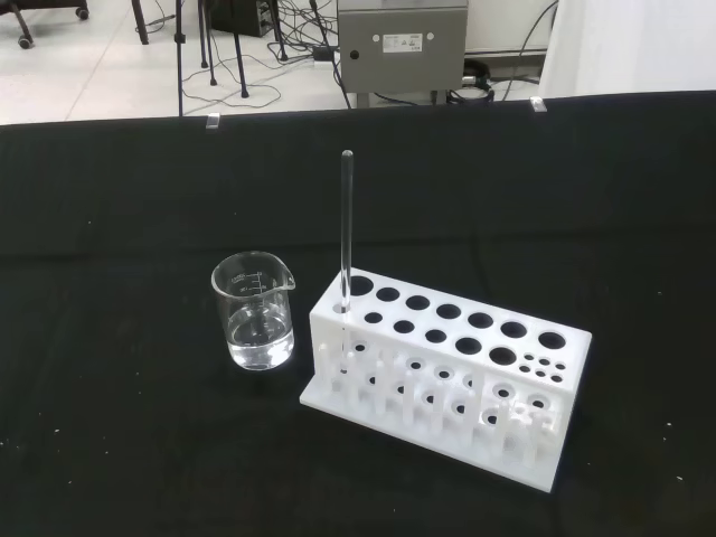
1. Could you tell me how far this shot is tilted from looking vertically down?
Roughly 50°.
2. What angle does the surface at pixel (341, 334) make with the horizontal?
Roughly 77°.
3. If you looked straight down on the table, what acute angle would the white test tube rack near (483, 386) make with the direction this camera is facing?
Roughly 64°.
